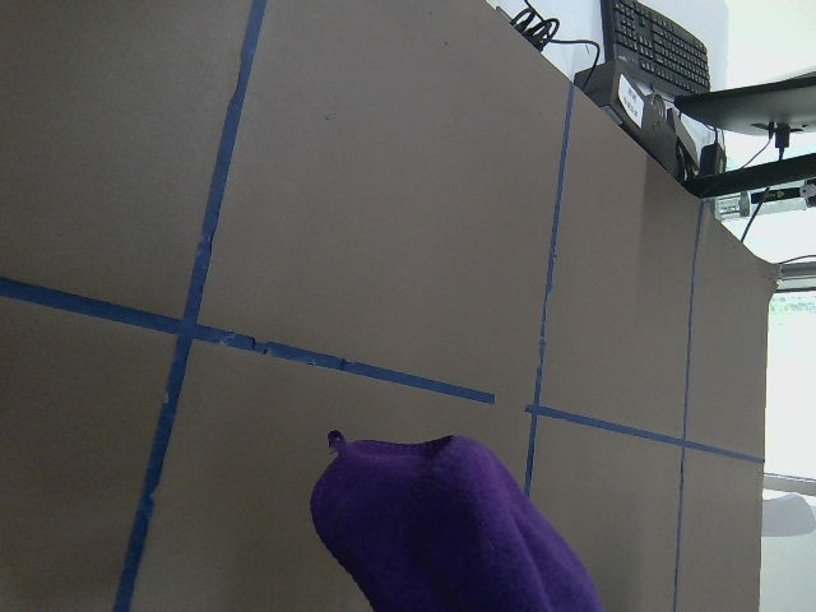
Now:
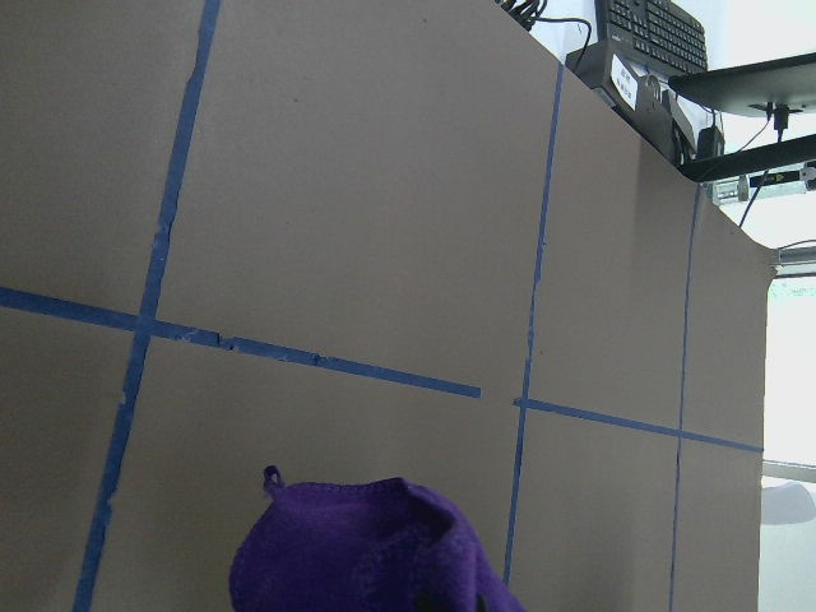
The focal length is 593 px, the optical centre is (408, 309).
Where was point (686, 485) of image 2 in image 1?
[689, 494]
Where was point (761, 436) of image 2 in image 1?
[762, 448]
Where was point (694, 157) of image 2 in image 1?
[697, 173]
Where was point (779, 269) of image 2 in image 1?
[780, 283]
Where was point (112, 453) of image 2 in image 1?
[157, 449]
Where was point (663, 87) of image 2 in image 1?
[668, 105]
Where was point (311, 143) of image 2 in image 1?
[340, 159]
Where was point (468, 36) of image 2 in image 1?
[485, 57]
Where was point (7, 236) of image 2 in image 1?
[66, 244]
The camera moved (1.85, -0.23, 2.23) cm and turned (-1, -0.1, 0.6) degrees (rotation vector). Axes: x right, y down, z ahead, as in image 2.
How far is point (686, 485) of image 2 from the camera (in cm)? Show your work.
Same point in image 1: (689, 494)
Lens distortion: small
With the camera's turn undone = (689, 494) rotated by (1, 0.1, -0.6) degrees = (691, 480)
Shift in x = 691 - 686 = 5 px, too small to triangulate
Depth by eye ≈ 90.2 cm
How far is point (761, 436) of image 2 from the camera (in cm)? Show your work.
Same point in image 1: (762, 448)
Lens distortion: small
With the camera's turn undone = (762, 448) rotated by (1, 0.1, -0.6) degrees = (763, 434)
Shift in x = 763 - 761 = 2 px, too small to triangulate
Depth by eye ≈ 116.3 cm
